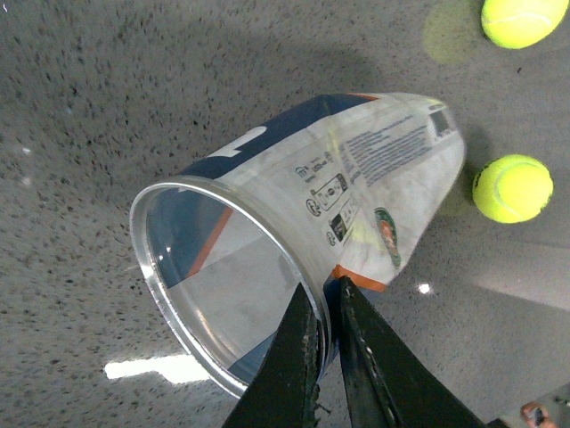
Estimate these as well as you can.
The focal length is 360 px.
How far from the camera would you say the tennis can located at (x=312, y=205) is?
0.108 meters
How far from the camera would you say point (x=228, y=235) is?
0.147 meters
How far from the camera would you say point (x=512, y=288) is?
0.449 meters
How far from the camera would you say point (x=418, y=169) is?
0.166 meters
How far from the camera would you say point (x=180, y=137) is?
0.188 meters
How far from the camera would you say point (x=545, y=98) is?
0.456 meters
